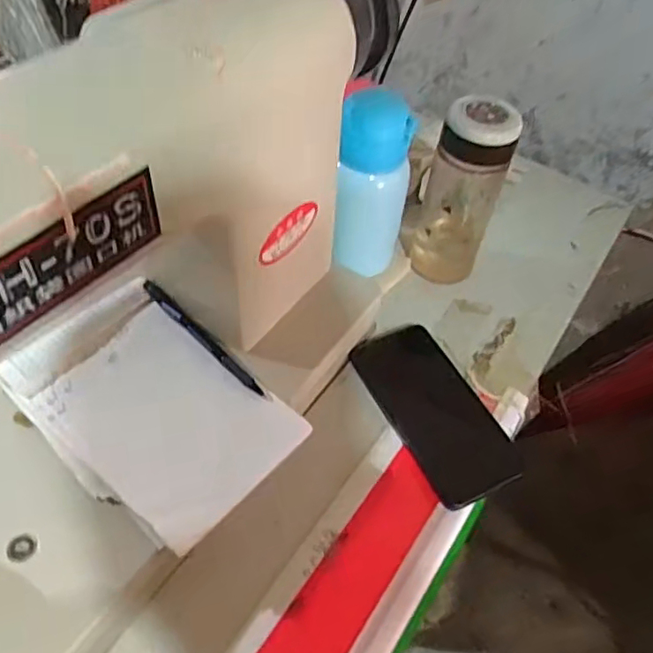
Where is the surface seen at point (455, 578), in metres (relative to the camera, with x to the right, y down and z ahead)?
(0.209, 0.407, 1.004)

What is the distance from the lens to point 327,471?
0.490 meters

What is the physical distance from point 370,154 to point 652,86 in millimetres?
430

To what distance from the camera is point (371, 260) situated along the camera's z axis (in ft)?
1.987

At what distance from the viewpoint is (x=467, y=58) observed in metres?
0.850

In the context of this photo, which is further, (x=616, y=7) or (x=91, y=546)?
(x=616, y=7)

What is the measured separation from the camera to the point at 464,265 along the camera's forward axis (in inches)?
24.18

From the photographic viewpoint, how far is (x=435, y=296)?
61.8cm

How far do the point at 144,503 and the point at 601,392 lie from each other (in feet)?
2.534

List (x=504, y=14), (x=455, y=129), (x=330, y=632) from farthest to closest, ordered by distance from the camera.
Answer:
(x=504, y=14)
(x=455, y=129)
(x=330, y=632)

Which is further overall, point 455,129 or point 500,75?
point 500,75

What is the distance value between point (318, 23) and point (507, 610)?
34.35 inches

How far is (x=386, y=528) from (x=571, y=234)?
1.366ft

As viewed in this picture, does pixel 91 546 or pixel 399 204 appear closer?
pixel 91 546

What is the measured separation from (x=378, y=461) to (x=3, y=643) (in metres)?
0.279

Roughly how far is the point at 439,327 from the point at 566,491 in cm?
58.6

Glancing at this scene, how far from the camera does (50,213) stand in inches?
10.69

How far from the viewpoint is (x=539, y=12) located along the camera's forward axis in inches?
29.96

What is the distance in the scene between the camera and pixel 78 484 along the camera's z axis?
0.414m

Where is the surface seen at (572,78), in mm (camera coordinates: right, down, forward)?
(311, -314, 786)

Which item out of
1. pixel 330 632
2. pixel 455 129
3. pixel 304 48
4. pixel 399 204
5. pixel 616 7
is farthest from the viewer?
pixel 616 7

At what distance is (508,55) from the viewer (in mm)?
816

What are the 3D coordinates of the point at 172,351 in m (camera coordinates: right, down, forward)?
(-0.117, 0.019, 0.471)
